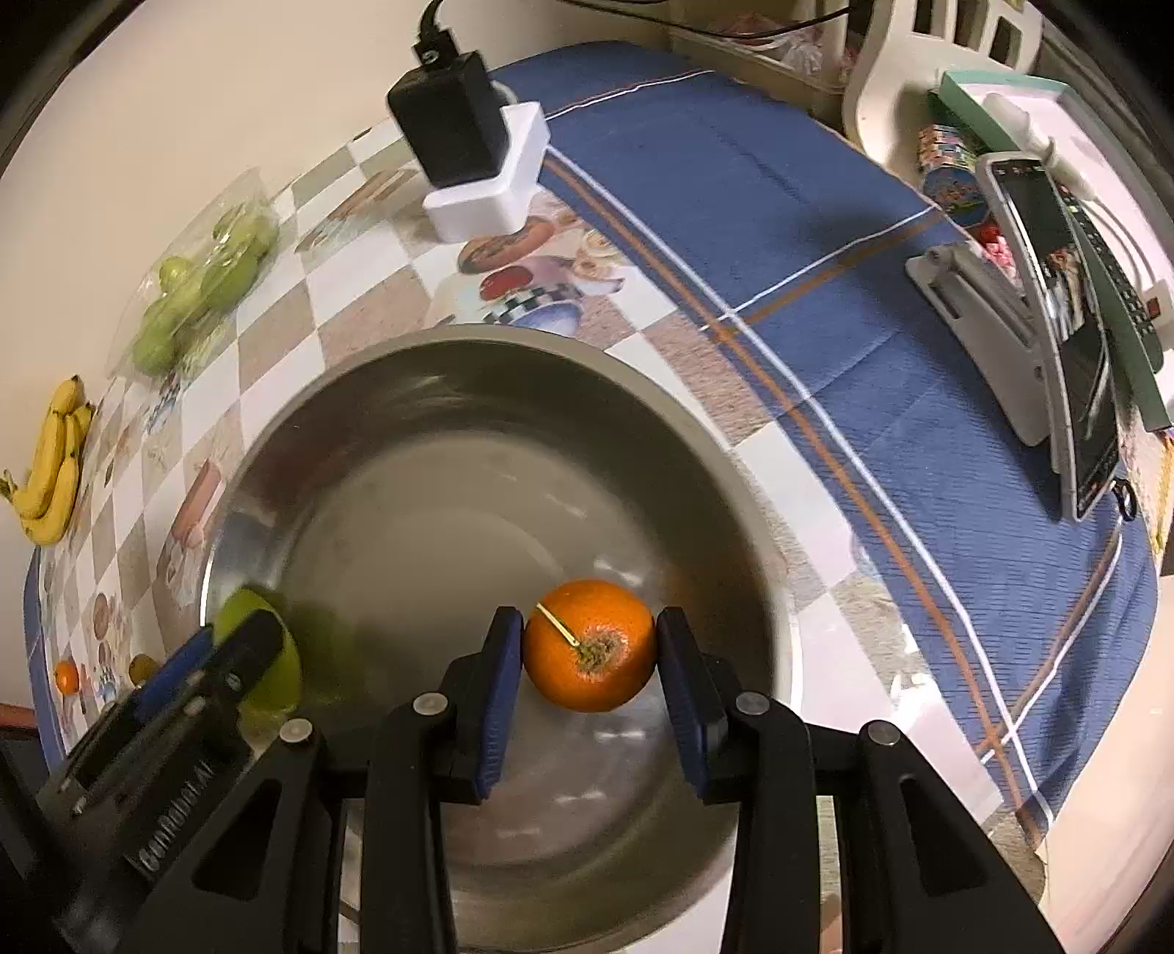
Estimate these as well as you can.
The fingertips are two centimetres off the tabletop.
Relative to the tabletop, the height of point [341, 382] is three centimetres.
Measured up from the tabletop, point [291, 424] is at three centimetres.
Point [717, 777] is seven centimetres above the tabletop.
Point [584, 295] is zero centimetres above the tabletop.
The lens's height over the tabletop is fifteen centimetres.
